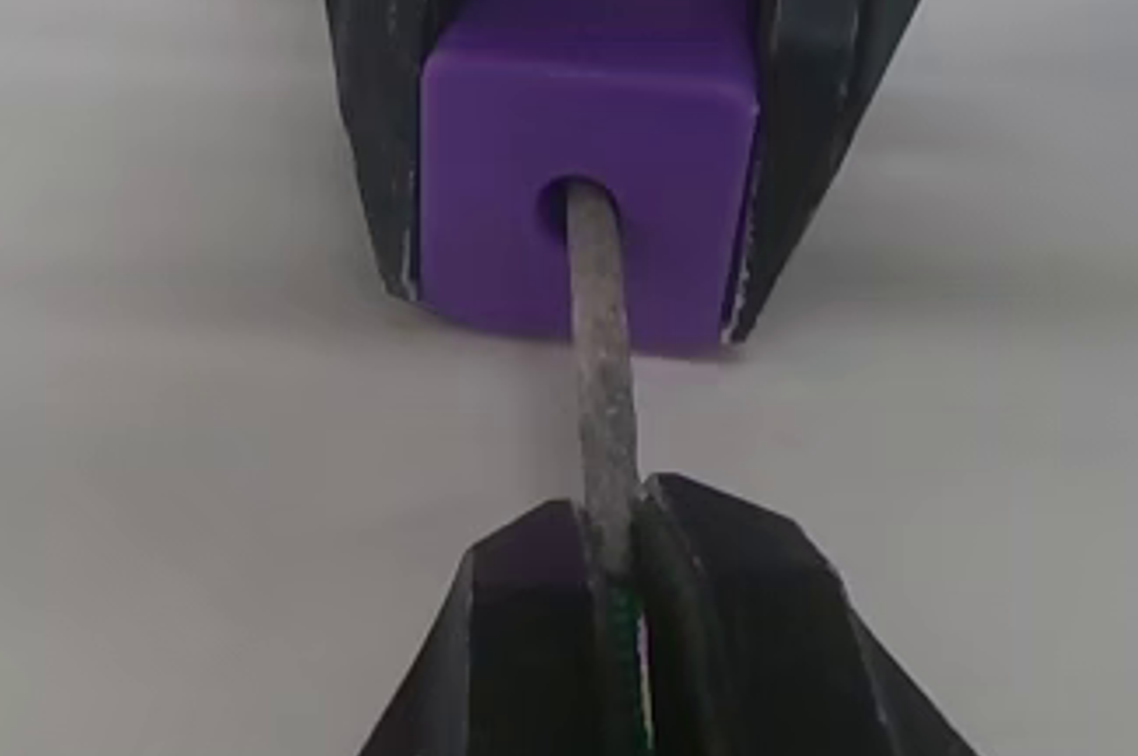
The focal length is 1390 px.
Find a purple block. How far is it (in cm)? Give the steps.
Position in the image: (600, 64)
Endpoints: (421, 124), (748, 163)
Span in pixels = sqrt((748 - 421)^2 + (163 - 124)^2) = 329 px
Real span ≈ 2.9 cm
Distance = focal length * real span / span in pixels = 1390 * 2.9 / 329 = 12.3 cm
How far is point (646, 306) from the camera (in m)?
0.129
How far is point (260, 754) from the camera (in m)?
0.100
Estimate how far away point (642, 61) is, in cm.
11.9
